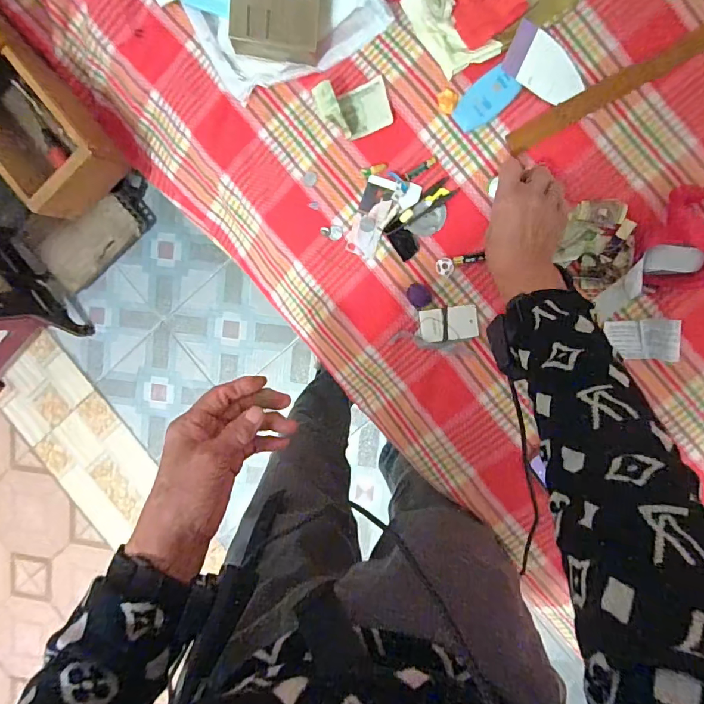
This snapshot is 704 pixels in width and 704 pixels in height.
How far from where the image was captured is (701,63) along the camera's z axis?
1.550 ft

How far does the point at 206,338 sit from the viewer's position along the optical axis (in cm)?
137.1

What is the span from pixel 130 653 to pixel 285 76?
2.009 ft

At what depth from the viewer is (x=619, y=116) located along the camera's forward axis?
1.621ft

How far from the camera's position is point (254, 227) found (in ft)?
2.020

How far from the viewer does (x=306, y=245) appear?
58.4 centimetres

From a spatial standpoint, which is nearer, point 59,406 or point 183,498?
point 183,498

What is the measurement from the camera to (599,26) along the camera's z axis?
1.572 feet

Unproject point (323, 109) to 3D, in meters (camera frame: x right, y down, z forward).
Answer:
(-0.033, -0.293, 0.522)

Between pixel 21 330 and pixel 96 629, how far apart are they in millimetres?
1379

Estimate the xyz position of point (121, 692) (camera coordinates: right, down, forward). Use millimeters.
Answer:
(-150, 223, 322)

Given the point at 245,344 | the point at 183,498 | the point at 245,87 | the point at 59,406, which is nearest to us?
the point at 183,498

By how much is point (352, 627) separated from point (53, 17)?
2.799 feet

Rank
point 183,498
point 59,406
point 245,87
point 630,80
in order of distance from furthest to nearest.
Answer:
1. point 59,406
2. point 245,87
3. point 630,80
4. point 183,498

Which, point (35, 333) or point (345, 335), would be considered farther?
point (35, 333)

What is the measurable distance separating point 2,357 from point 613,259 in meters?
1.622

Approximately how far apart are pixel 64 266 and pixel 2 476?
0.745 metres

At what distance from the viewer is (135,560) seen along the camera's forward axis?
0.347m

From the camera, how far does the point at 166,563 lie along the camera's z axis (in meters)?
0.352

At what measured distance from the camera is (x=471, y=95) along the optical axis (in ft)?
1.661

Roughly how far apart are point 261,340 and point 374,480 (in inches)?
20.24

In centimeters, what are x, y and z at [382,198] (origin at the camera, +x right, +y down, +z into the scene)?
(4.1, -19.5, 55.2)

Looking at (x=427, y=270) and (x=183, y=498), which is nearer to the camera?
(x=183, y=498)
